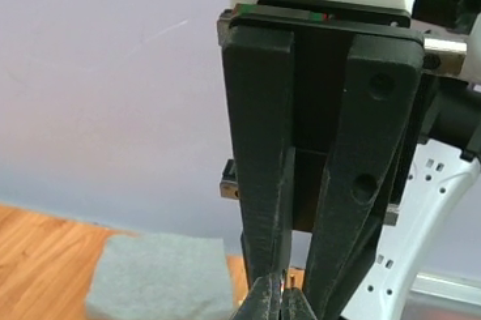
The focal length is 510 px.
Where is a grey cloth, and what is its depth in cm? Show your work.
Pixel: (157, 280)
Edges: (93, 281), (230, 281)
Span in pixels = 230 − 93 = 137 px
Real span ≈ 18.6 cm
Distance = focal length × real span ÷ span in pixels = 510 × 18.6 ÷ 137 = 69.2 cm
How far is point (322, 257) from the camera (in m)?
0.17
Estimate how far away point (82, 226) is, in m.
0.83
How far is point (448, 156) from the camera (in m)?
0.49
